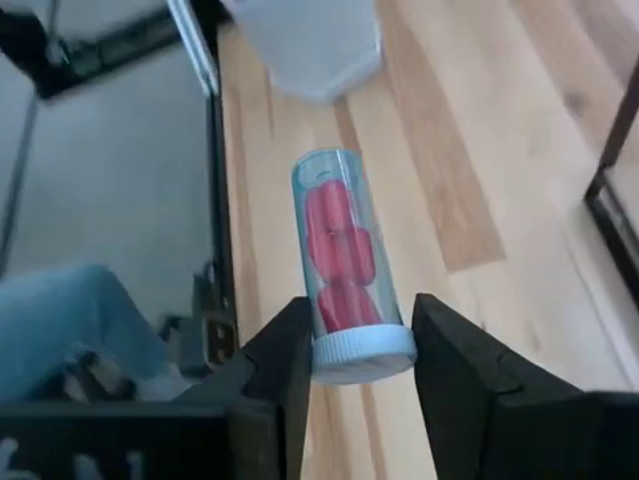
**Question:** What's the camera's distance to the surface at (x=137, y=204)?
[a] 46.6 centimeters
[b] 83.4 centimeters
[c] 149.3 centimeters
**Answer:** c

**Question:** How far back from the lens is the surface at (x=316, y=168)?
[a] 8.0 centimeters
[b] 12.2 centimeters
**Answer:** b

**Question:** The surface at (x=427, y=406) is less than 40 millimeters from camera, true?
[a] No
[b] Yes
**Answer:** a

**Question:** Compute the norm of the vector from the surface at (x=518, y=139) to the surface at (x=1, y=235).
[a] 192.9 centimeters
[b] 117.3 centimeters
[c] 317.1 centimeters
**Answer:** a

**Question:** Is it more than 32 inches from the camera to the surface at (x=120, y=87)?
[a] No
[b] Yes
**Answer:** b

